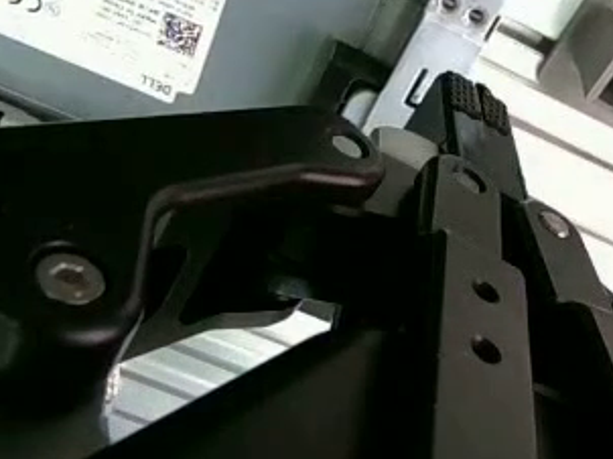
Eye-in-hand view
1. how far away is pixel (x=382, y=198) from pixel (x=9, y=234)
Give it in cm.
5.4 cm
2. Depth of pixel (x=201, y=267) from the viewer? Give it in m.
0.103 m
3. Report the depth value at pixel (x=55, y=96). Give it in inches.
9.0 in
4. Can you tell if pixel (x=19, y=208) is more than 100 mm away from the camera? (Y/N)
N
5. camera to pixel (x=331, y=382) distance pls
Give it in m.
0.083 m
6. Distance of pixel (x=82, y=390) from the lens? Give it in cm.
7.6 cm
